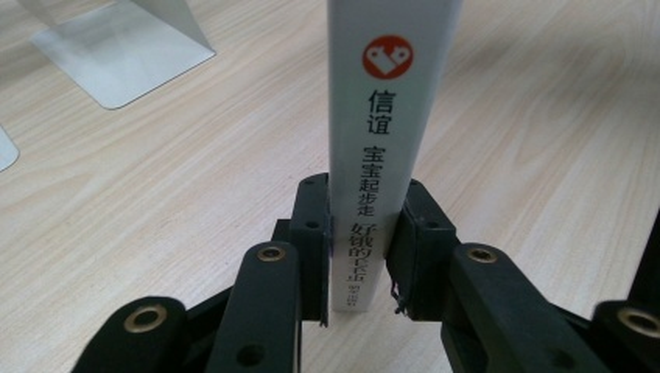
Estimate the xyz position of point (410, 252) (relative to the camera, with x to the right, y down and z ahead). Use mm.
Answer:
(19, 15, 78)

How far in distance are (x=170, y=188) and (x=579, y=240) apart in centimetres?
20.7

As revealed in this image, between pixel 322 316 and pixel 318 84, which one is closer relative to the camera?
pixel 322 316

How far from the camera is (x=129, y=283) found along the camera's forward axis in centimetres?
14.9

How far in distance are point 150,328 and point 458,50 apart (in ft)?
0.87

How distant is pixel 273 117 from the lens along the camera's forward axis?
211 millimetres

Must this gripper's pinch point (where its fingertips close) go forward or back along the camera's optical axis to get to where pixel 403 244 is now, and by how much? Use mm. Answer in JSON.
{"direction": "back", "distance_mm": 31}

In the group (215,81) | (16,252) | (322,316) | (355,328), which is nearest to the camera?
(322,316)

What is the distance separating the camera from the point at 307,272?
0.249 ft

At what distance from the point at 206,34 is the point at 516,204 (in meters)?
0.25

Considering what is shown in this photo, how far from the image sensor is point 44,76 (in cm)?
23.6

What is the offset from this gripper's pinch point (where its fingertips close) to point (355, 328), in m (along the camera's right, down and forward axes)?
(0.001, 0.050, 0.024)

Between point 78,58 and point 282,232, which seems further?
point 78,58

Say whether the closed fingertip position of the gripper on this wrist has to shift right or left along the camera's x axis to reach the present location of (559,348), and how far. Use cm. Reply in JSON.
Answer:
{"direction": "right", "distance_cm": 2.3}

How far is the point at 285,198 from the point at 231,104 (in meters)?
0.08

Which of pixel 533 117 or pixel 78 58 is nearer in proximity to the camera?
pixel 533 117

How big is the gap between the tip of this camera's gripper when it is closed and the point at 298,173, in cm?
7.8

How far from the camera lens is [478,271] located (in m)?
0.07

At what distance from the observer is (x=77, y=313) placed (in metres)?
0.14

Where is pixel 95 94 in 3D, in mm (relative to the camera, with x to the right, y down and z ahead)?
(-157, -62, 224)

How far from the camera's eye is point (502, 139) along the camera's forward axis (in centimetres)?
20.0

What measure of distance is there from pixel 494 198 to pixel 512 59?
0.431 feet

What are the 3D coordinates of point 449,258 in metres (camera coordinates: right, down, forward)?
(0.027, 0.016, 0.076)

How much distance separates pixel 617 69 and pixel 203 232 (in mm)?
297

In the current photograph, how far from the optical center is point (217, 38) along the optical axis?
0.26 meters

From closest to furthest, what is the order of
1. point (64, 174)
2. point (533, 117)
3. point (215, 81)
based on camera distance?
point (64, 174), point (533, 117), point (215, 81)

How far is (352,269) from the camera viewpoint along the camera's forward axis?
0.10 meters
